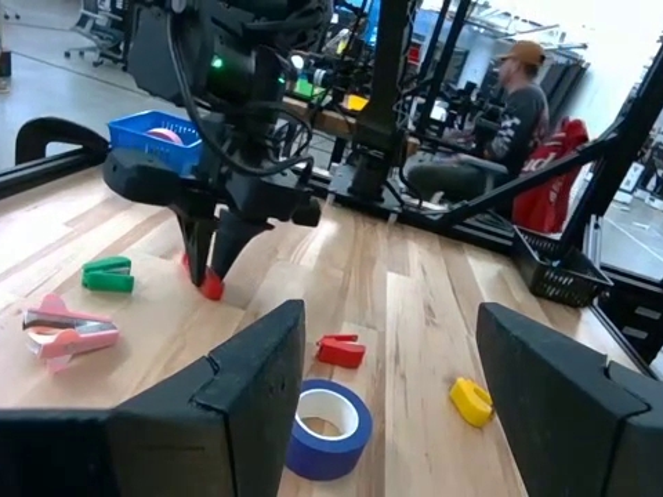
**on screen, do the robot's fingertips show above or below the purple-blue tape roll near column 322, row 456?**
above

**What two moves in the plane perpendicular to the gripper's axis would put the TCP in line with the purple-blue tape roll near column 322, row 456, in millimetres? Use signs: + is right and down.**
(-31, 155)

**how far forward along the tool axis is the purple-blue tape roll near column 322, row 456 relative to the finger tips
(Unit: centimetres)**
11.8

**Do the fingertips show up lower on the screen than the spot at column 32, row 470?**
no

